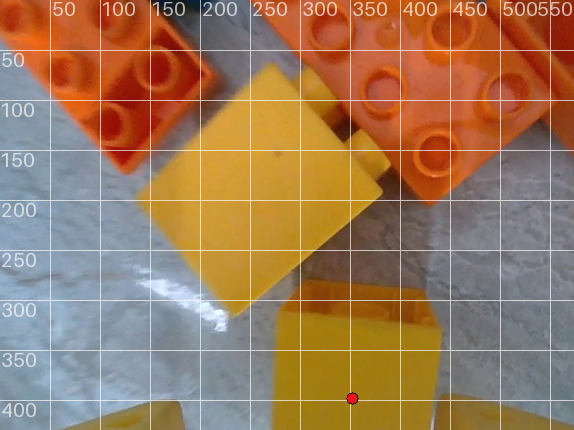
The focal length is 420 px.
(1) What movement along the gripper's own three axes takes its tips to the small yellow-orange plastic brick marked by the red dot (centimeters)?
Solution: That's 0.8 cm right, 1.2 cm up and 0.7 cm back.
